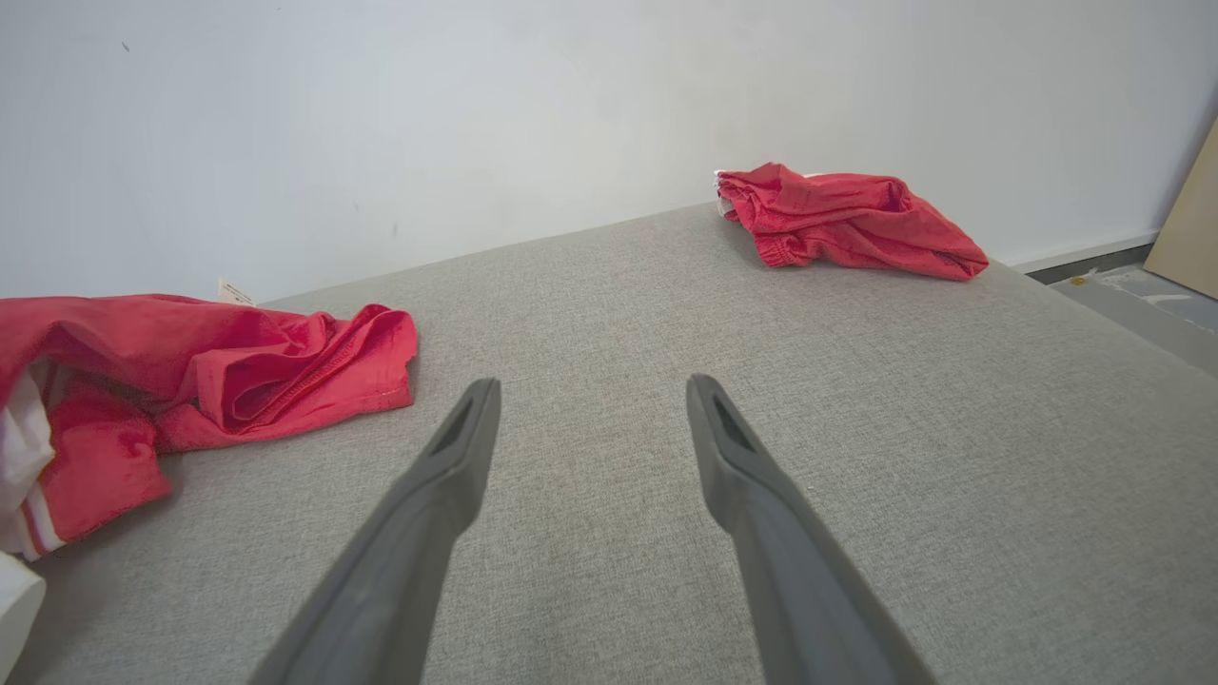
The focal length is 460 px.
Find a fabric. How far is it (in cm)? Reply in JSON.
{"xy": [987, 434], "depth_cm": 19.8}
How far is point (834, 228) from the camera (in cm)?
30.2
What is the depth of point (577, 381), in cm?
25.5
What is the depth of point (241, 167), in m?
0.52
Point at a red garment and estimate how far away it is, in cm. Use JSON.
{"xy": [852, 217], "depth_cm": 29.1}
